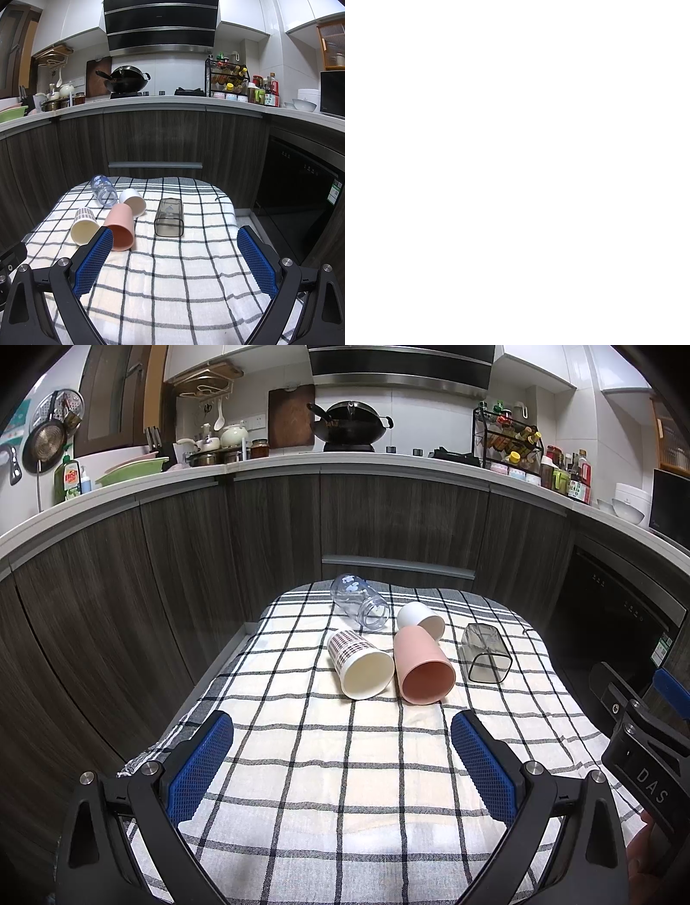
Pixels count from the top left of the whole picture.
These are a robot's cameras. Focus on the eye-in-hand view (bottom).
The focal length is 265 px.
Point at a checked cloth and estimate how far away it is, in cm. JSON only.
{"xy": [345, 759], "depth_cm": 27.4}
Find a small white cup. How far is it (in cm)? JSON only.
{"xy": [421, 616], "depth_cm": 40.8}
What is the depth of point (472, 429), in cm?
94.1
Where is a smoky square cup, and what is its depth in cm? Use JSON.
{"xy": [485, 653], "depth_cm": 34.2}
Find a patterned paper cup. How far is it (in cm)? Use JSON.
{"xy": [358, 662], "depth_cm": 31.9}
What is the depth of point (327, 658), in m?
0.416
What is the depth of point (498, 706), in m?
0.329
